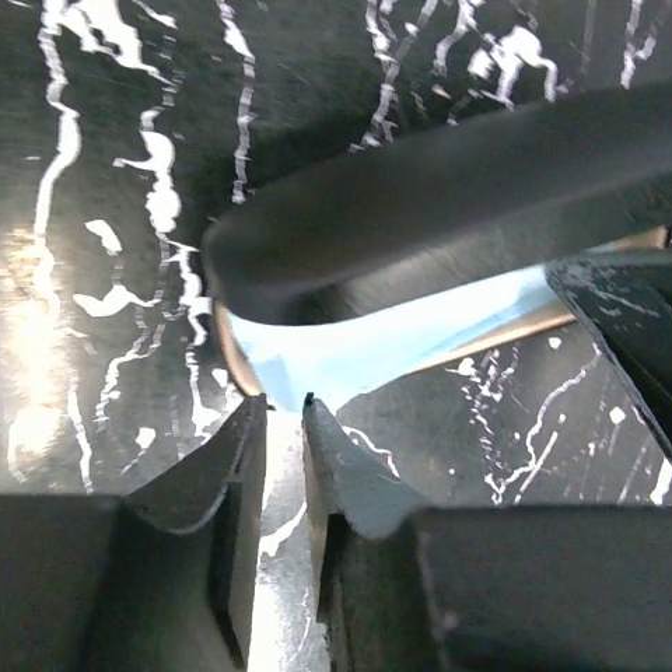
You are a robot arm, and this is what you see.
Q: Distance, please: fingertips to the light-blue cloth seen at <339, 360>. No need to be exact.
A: 24 millimeters
